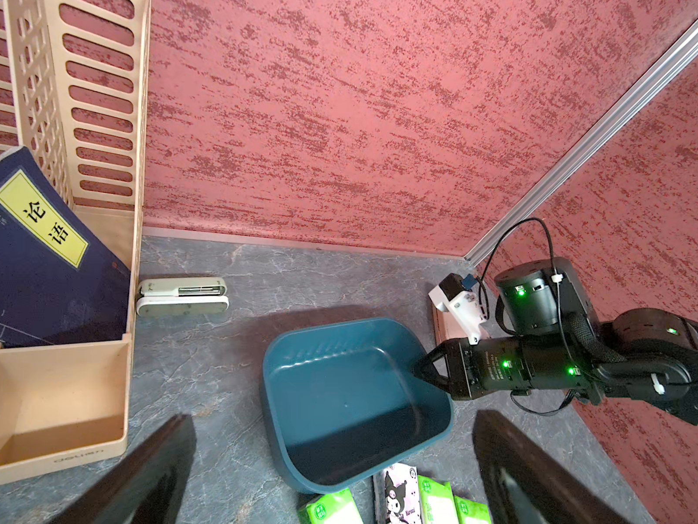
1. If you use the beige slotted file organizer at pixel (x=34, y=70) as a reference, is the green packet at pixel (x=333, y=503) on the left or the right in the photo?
right
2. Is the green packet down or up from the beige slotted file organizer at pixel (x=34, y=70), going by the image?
down
